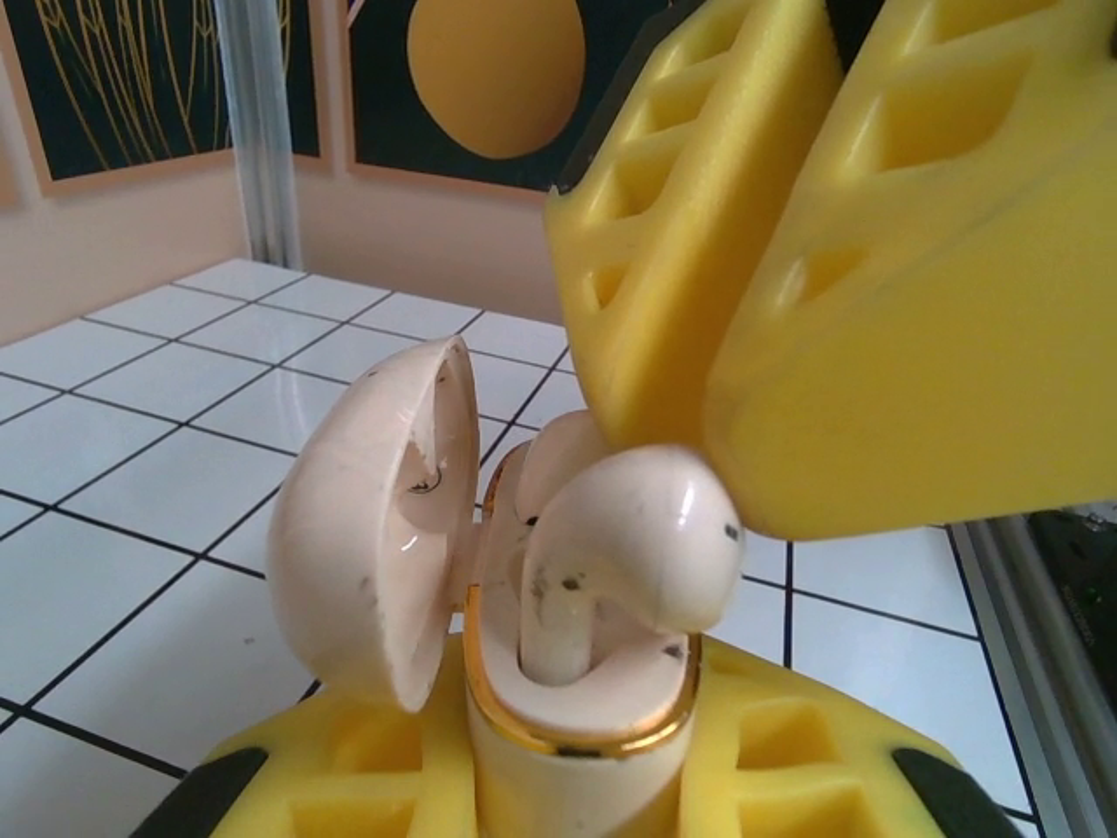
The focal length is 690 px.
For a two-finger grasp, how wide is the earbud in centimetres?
1.4 centimetres.
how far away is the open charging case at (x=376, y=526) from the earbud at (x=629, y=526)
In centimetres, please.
2.4 centimetres.
